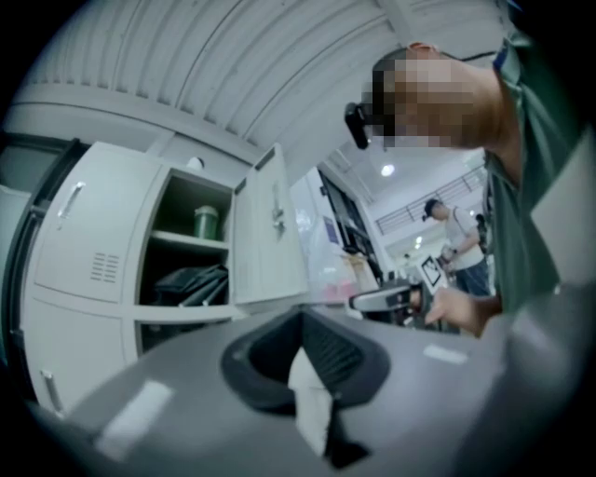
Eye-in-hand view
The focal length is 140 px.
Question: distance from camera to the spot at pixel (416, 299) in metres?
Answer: Looks like 0.190 meters.

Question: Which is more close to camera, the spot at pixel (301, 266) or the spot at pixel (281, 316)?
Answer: The spot at pixel (281, 316) is closer to the camera.

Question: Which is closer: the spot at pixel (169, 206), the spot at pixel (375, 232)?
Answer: Should be the spot at pixel (169, 206).

